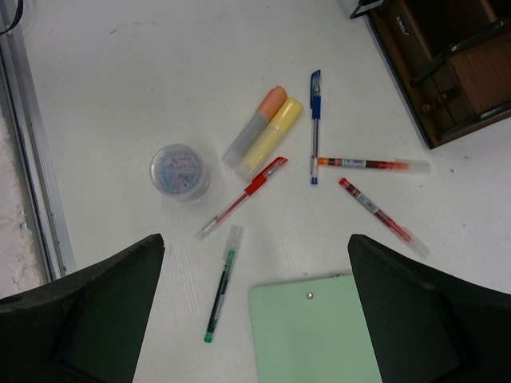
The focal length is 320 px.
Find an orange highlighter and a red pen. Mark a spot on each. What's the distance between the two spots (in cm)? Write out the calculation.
Orange highlighter: pixel (275, 99), depth ~ 38.7 cm
Red pen: pixel (259, 179), depth ~ 38.8 cm
Offset in the image plane ~ 10.2 cm
Depth offset = 38.8 - 38.7 = 0.1 cm
Distance = sqrt(offset in the image plane**2 + depth offset**2) = sqrt(10.2**2 + 0.1**2) = 10.2 cm
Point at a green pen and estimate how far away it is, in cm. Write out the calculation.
Location: (236, 230)
Edge pixels: (206, 341), (238, 226)
Size in pixels = sqrt((238 - 206)**2 + (341 - 226)**2) = 119 px
True size ~ 14.0 cm
Distance from the camera = focal length * true size / size in pixels = 320 * 14.0 / 119 = 37.6 cm
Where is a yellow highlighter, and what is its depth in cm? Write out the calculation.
Location: (288, 113)
Edge pixels: (242, 177), (297, 101)
Size in pixels = sqrt((297 - 242)**2 + (177 - 101)**2) = 94 px
True size ~ 11.6 cm
Distance from the camera = focal length * true size / size in pixels = 320 * 11.6 / 94 = 39.5 cm
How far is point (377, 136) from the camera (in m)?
0.404
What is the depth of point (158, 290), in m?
0.378
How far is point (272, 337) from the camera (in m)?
0.374
